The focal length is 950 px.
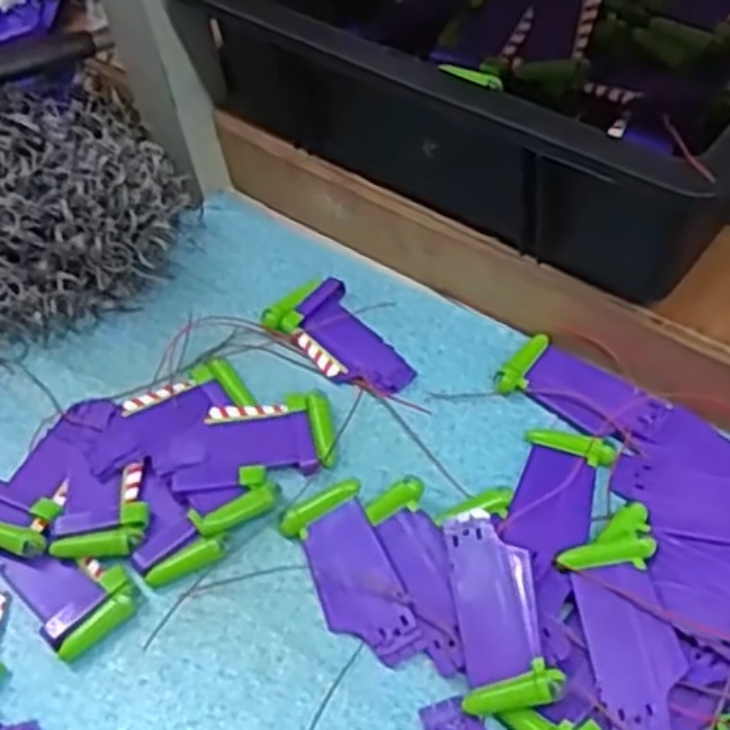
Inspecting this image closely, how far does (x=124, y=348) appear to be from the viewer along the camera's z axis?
548 millimetres

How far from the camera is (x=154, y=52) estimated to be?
0.522m

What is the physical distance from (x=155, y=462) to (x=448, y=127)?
217 mm

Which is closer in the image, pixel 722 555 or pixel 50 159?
pixel 722 555

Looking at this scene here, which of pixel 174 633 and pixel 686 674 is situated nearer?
pixel 686 674

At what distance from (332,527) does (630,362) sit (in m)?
0.174

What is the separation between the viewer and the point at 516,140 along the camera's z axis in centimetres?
40.5

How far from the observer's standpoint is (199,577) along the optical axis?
44.8cm

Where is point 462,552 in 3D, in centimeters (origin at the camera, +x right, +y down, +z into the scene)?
(4.4, 8.5, 42.5)

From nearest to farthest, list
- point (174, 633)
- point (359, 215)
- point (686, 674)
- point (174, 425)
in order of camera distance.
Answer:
1. point (686, 674)
2. point (174, 633)
3. point (174, 425)
4. point (359, 215)

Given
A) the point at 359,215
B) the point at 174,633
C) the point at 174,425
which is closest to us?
the point at 174,633

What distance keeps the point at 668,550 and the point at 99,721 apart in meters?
0.263

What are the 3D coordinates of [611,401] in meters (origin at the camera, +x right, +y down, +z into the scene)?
(0.125, 0.019, 0.477)

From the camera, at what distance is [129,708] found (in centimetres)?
42.0

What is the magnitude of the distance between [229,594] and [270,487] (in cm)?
5.5

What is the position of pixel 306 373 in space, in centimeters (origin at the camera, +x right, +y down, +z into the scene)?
(-3.2, 0.5, 51.8)

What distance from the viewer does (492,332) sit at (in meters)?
0.531

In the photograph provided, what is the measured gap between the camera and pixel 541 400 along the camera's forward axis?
1.603 ft

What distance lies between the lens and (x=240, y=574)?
449 millimetres

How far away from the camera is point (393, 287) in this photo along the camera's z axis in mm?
556

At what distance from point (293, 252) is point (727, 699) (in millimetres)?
342

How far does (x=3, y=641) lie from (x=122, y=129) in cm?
30.4

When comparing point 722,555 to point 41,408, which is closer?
point 722,555
